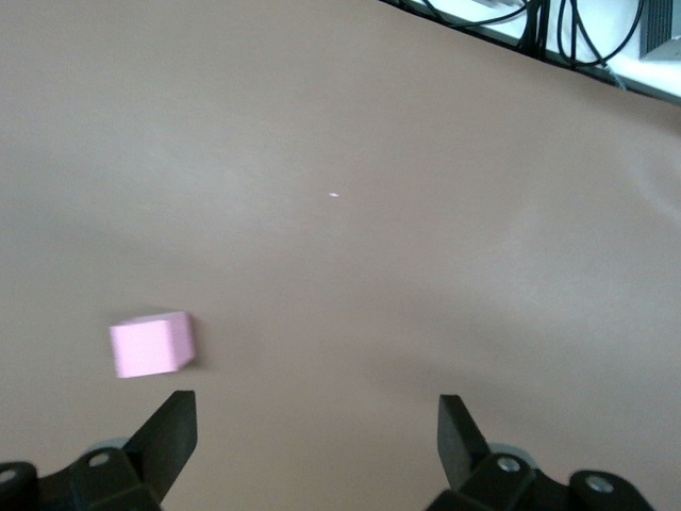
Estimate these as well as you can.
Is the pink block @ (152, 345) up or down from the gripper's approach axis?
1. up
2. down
2
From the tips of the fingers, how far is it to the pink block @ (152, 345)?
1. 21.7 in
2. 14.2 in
2
